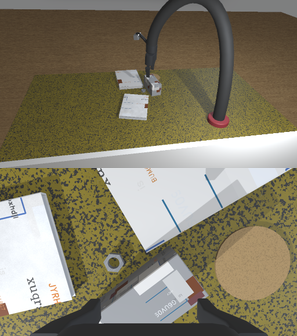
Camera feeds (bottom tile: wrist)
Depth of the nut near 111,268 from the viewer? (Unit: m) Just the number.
0.254
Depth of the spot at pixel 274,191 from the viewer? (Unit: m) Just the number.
0.255
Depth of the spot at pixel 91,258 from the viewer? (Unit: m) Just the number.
0.259
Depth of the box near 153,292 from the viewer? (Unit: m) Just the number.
0.204
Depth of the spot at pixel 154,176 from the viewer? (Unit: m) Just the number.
0.234
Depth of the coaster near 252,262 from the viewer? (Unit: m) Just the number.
0.262
